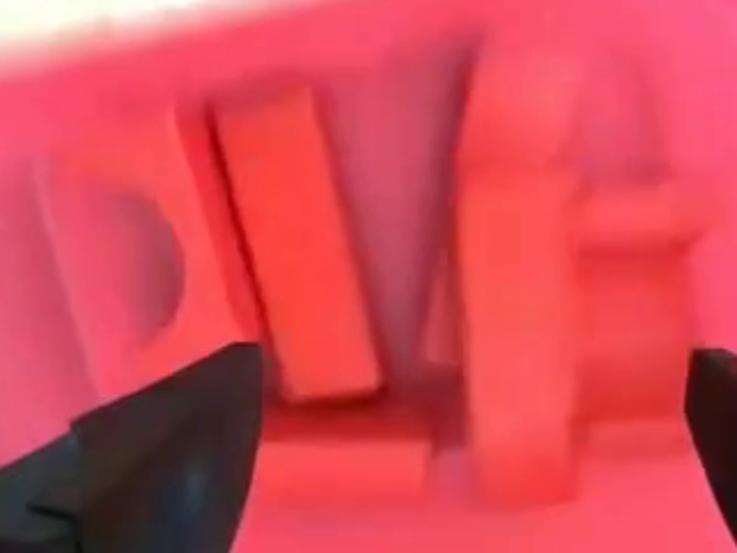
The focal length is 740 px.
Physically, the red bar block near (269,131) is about 7.1 centimeters in length.
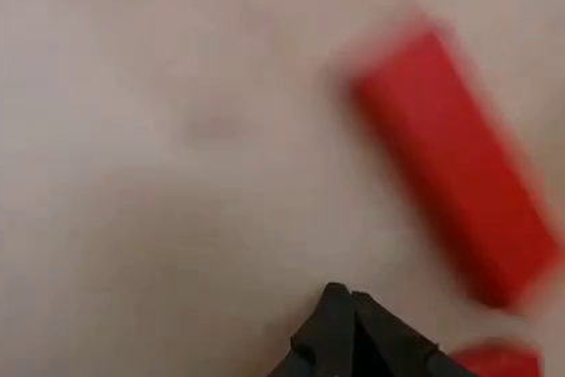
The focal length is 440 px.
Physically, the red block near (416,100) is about 6.7 centimeters in length.
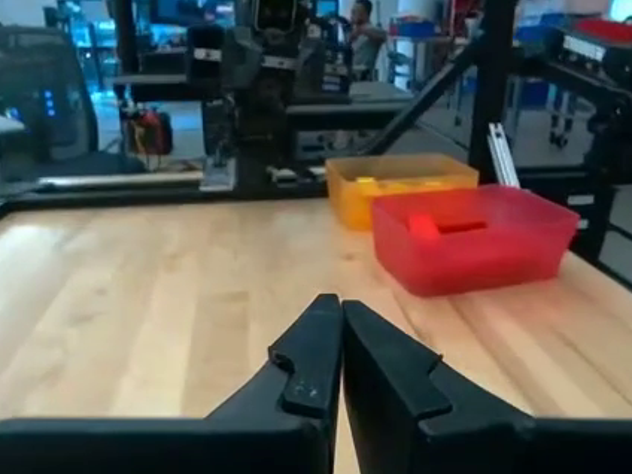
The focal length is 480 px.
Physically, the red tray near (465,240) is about 19.7 centimeters in length.
